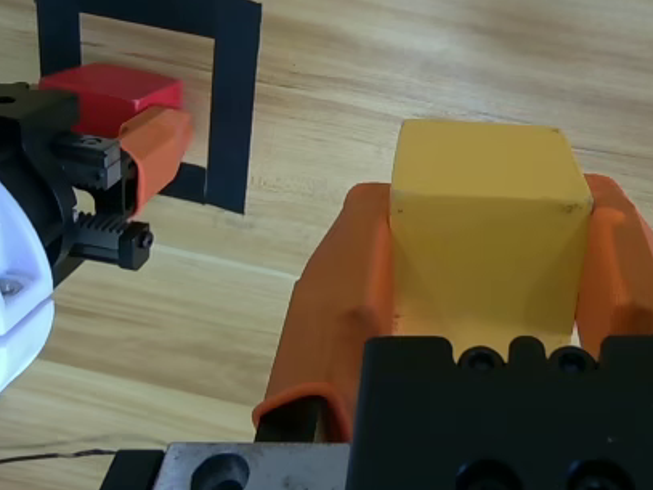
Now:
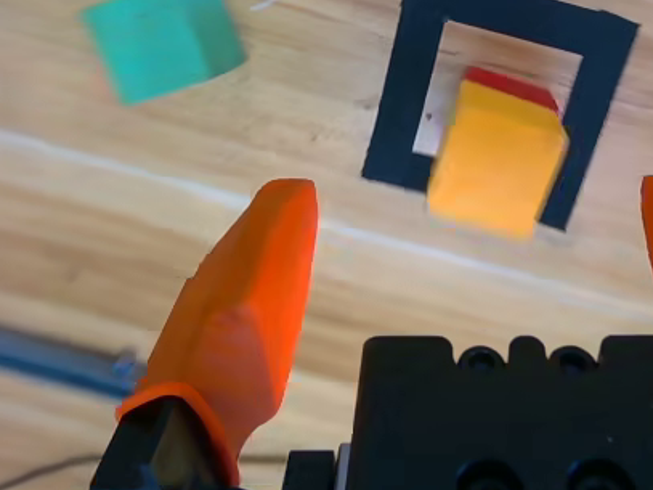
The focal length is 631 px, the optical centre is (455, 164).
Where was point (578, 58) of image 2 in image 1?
[211, 42]
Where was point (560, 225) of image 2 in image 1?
[237, 208]
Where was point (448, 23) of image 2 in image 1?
[81, 15]
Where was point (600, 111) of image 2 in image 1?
[247, 93]
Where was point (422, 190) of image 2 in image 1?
hidden
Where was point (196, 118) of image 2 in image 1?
out of view
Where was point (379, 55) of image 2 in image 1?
[28, 52]
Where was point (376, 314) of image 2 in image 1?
[91, 300]
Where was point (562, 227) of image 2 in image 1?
[239, 209]
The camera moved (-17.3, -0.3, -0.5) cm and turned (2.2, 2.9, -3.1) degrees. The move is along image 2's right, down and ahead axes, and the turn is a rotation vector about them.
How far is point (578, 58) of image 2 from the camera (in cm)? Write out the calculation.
Same point in image 1: (211, 42)
Lens distortion: small
Corrected for the turn = (211, 42) rotated by (-2.2, -2.9, 3.1) degrees = (182, 51)
Disparity in x = 182 - 578 = -396 px
Pixels from centre = 182 - 455 = -273 px
Depth = (focal length * move right - pixels from centre * move ahead) / disparity = (631 * (-17.3) - (-273) * (-0.5)) / (-396) = (-10916.3 - 136.5) / (-396) = -11052.8 / (-396) = 27.9 cm
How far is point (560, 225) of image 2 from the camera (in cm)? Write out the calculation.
Same point in image 1: (237, 208)
Lens distortion: small
Corrected for the turn = (237, 208) rotated by (-2.2, -2.9, 3.1) degrees = (197, 220)
Disparity in x = 197 - 560 = -363 px
Pixels from centre = 197 - 455 = -258 px
Depth = (focal length * move right - pixels from centre * move ahead) / disparity = (631 * (-17.3) - (-258) * (-0.5)) / (-363) = (-10916.3 - 129) / (-363) = -11045.3 / (-363) = 30.4 cm
